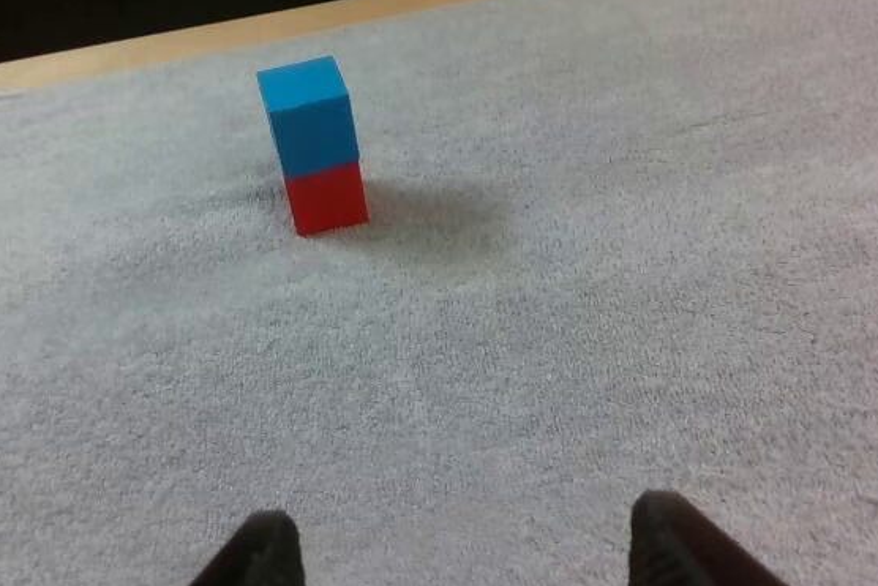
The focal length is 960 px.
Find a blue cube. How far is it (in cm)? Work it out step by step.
Position in the image: (307, 101)
Opposite edges: (296, 63), (325, 169)
Apparent size = √((325 - 296)² + (169 - 63)²) = 110 px
True size ≈ 5.5 cm
Distance from the camera = focal length × true size / apparent size = 960 × 5.5 / 110 = 48.0 cm
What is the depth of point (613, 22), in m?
0.63
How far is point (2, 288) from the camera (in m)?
0.51
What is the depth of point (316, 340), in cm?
45.0
